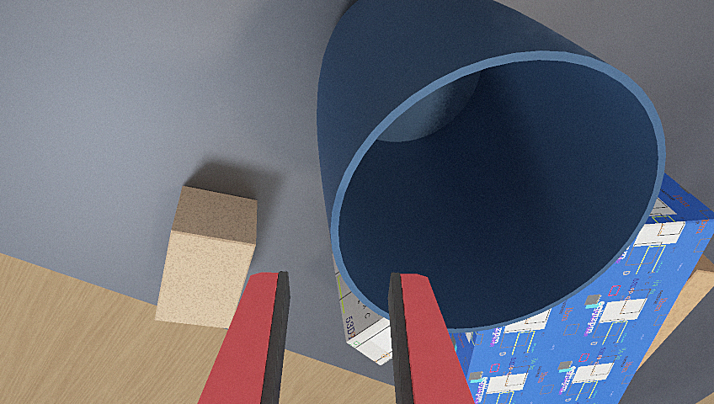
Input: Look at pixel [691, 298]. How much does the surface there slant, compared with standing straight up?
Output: 90°
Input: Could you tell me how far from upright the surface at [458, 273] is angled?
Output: 1°
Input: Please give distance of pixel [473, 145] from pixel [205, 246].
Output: 5 inches
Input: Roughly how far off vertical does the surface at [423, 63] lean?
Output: 0°
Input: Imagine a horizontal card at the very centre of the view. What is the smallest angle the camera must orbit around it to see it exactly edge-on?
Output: 54°
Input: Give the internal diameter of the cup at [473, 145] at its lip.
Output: 4 inches
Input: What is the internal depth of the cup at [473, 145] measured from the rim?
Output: 5 inches
